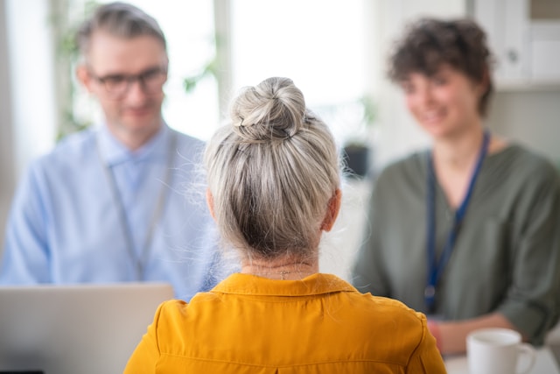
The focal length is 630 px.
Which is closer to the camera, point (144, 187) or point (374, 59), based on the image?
point (144, 187)

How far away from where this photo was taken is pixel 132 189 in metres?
1.86

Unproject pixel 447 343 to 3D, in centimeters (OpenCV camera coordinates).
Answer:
(43, 41, 163)

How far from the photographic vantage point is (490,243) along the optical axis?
1.93m

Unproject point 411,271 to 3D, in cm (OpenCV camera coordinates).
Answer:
(42, 27, 202)

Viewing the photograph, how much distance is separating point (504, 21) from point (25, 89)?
2.34 m

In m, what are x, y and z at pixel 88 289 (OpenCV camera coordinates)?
(-0.36, 0.19, 1.18)

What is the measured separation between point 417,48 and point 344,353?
54.6 inches

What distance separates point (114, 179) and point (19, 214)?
0.95 ft

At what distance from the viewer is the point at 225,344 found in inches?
37.4

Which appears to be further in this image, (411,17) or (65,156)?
(411,17)

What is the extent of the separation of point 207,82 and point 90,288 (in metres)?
2.36

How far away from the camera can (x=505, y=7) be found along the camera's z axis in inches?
123

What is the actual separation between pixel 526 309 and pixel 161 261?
104 cm

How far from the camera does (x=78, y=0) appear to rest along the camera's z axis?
337 cm

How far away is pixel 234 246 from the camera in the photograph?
1.05 m

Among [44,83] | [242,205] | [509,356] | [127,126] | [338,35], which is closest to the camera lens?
[242,205]

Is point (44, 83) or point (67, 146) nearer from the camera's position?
point (67, 146)

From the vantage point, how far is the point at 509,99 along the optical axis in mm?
3561

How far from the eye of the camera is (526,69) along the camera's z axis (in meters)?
3.17

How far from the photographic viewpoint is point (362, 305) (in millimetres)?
995

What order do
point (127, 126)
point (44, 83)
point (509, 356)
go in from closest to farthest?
1. point (509, 356)
2. point (127, 126)
3. point (44, 83)

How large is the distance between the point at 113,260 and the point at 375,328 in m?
1.02
